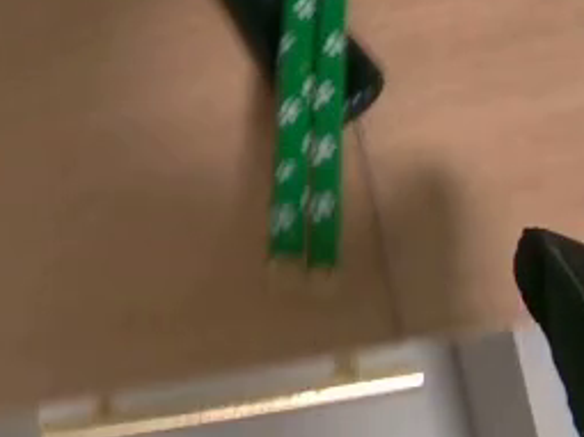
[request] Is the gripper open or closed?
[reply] The gripper looks open, with its black fingers apart.
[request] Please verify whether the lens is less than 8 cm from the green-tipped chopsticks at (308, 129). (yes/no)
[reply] No.
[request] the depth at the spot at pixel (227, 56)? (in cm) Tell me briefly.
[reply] It's about 19.2 cm away.
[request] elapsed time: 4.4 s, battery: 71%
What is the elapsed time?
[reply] 4.4 s
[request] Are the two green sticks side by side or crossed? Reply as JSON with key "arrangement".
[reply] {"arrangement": "side by side"}
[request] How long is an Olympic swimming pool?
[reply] 50 metres
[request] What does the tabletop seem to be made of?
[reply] It seems to be made of wood, or something that looks like wood.
